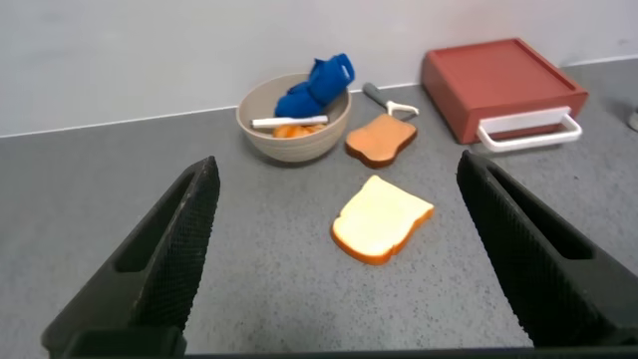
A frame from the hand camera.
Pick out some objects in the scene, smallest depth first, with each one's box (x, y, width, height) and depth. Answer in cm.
- white bread slice: [332, 176, 102, 89]; 46.2 cm
- blue cloth: [275, 54, 80, 64]; 54.6 cm
- brown toast slice: [346, 114, 71, 55]; 56.8 cm
- red box: [422, 39, 166, 105]; 58.1 cm
- orange object: [273, 125, 52, 13]; 58.5 cm
- beige bowl: [236, 74, 115, 89]; 61.7 cm
- metal object: [363, 83, 56, 33]; 70.6 cm

